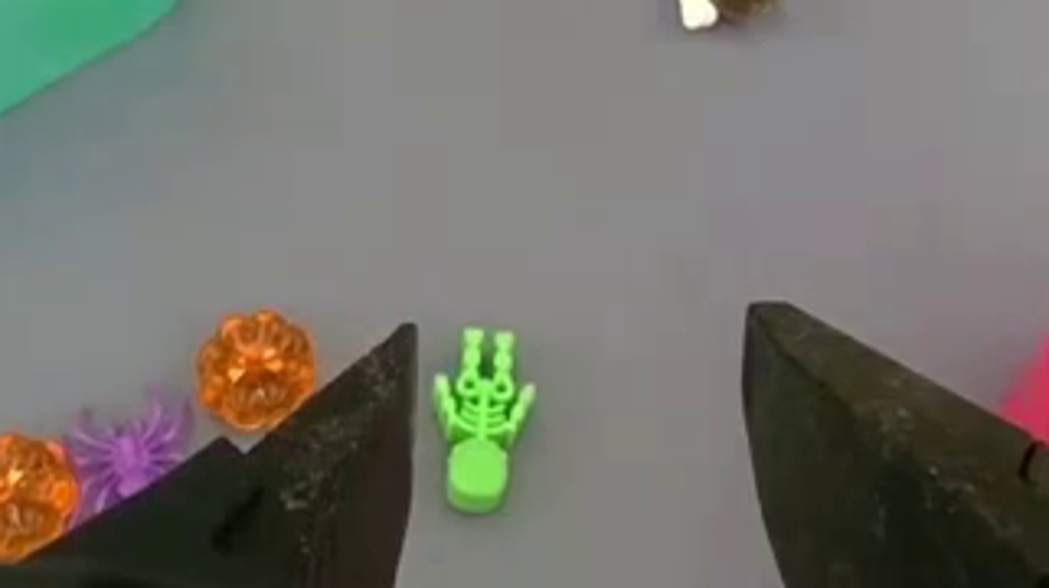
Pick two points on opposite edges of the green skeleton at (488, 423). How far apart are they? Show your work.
Physical size ~ 1.7 cm
Opposite edges: (436, 423), (524, 423)
Size in pixels = 524 - 436 = 88 px
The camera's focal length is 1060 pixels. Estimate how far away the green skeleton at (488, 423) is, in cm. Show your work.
Distance from the camera = focal length * physical size / size in pixels = 1060 * 1.7 / 88 = 20.5 cm
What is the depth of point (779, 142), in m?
0.256
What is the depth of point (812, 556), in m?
0.087
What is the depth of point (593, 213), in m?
0.241
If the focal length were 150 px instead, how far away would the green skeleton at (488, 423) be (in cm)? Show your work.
Distance from the camera = focal length * physical size / size in pixels = 150 * 1.7 / 88 = 2.9 cm
